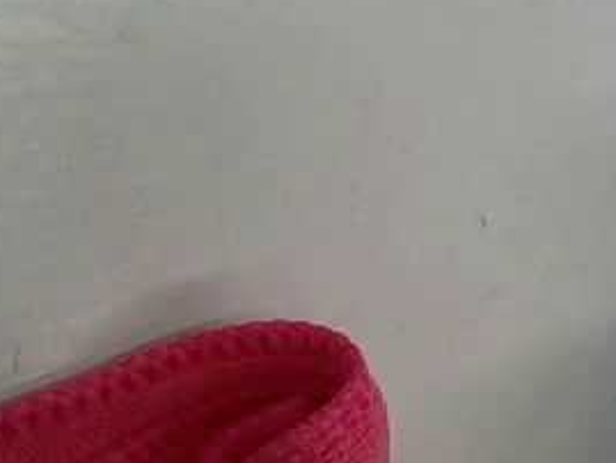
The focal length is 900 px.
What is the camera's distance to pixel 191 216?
0.151m

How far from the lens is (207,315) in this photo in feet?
0.502

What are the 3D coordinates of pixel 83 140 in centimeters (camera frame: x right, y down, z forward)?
(-3.3, -1.3, 13.9)

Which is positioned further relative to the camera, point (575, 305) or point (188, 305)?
point (575, 305)

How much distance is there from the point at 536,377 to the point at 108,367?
114 mm

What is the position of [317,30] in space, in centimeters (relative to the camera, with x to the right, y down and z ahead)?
(0.2, -3.5, 16.6)

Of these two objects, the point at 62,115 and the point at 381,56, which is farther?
the point at 381,56

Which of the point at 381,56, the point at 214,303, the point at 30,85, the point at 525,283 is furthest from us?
the point at 525,283

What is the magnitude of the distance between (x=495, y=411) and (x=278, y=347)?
81mm

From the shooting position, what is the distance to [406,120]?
0.181 m

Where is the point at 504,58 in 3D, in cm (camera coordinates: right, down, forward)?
(4.3, -3.7, 19.9)

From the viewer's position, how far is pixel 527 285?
0.209m

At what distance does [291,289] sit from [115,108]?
45 millimetres

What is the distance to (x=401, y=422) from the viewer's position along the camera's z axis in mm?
184

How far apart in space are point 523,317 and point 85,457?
0.113 m

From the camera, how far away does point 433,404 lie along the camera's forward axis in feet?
0.624

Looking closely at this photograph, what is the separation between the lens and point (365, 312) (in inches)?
6.92

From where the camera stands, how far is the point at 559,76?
0.213 metres

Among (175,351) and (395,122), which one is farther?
(395,122)

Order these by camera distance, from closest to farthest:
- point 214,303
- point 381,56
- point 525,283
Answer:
point 214,303, point 381,56, point 525,283

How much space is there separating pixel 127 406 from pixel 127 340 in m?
0.012

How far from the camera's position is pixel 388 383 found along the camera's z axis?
181 mm

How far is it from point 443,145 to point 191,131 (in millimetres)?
60
